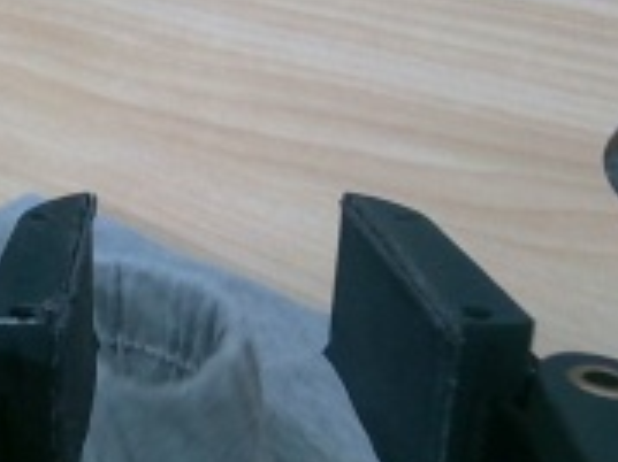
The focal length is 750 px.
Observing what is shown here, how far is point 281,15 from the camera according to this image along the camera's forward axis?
0.294m

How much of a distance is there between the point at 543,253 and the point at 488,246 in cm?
1.4

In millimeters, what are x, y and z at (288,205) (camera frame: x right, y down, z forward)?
(-7, -8, 240)

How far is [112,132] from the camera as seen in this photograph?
0.860 feet

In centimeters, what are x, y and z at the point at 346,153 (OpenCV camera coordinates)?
(1.1, -2.5, 25.1)

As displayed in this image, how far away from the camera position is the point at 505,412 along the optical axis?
0.252ft

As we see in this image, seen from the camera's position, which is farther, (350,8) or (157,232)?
(350,8)

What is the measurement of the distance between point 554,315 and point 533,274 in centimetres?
1.3

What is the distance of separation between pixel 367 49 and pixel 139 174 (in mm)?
95

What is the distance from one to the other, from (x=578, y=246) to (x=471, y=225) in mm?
28

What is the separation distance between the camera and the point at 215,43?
0.287 m

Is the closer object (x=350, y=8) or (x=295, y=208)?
(x=295, y=208)

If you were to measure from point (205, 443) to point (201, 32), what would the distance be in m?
0.213

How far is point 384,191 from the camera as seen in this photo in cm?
24.1

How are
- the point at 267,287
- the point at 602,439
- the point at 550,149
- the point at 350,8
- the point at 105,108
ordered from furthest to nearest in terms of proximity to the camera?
the point at 350,8, the point at 105,108, the point at 550,149, the point at 267,287, the point at 602,439

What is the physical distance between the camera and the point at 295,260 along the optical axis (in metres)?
0.228

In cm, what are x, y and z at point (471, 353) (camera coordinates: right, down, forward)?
(1.5, 1.2, 7.6)

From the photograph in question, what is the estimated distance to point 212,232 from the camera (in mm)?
235

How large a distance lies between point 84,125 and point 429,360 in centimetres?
21.4

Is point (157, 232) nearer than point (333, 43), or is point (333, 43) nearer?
point (157, 232)

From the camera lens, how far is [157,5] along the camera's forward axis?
0.303 meters

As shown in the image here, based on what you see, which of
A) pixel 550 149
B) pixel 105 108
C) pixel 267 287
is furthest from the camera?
pixel 105 108

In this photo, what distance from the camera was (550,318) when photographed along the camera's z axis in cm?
21.4
